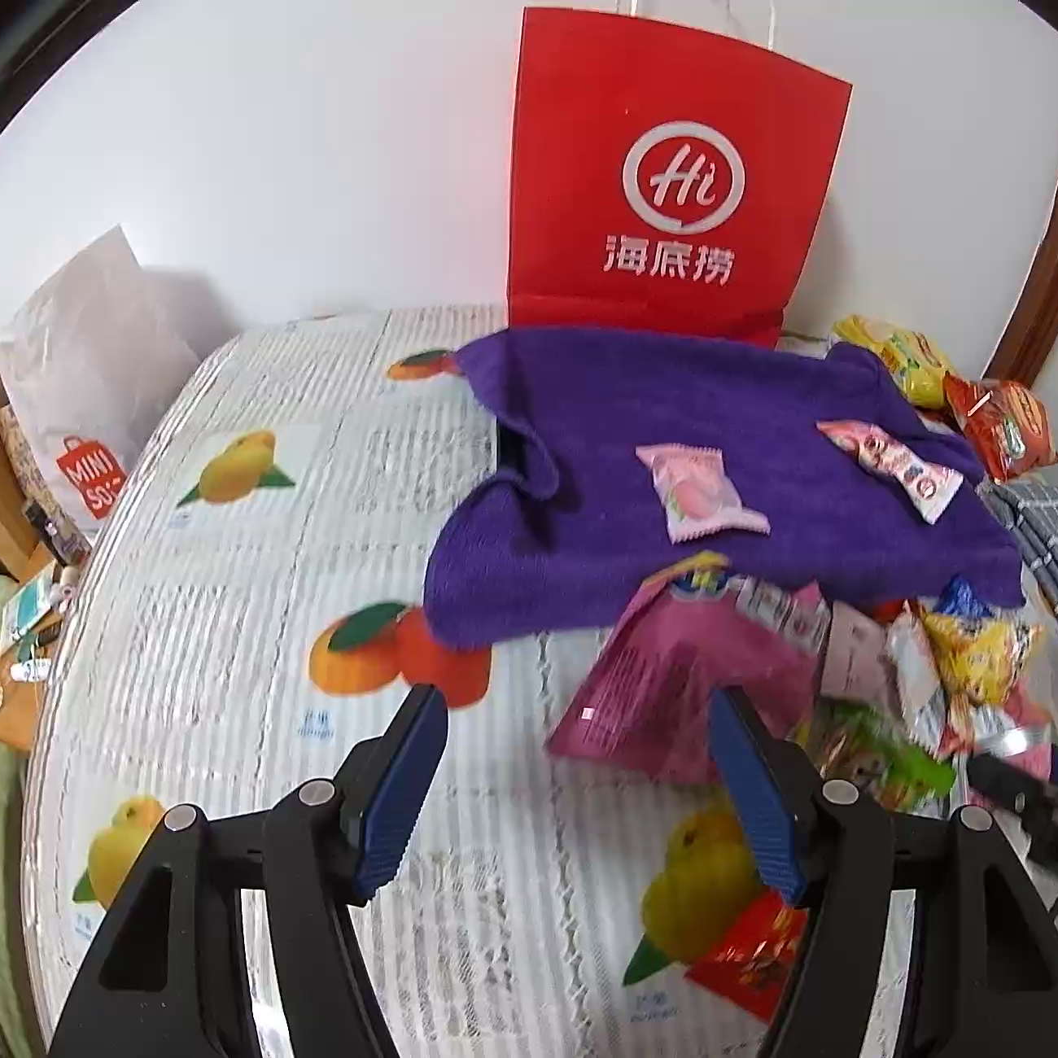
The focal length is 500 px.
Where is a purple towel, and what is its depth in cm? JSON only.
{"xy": [543, 567], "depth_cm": 19.6}
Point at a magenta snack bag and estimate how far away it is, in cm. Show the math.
Pixel: (706, 630)
Edges: (669, 781), (709, 569)
Apparent size = sqrt((709 - 669)**2 + (781 - 569)**2) = 216 px
Actual size ~ 7.5 cm
Distance from the camera = focal length * actual size / apparent size = 500 * 7.5 / 216 = 17.4 cm
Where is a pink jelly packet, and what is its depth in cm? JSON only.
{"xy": [932, 487], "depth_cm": 26.2}
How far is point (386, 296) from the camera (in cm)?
40.0
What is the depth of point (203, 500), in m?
0.243
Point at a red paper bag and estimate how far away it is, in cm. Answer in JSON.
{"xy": [674, 155], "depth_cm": 23.8}
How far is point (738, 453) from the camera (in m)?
0.306
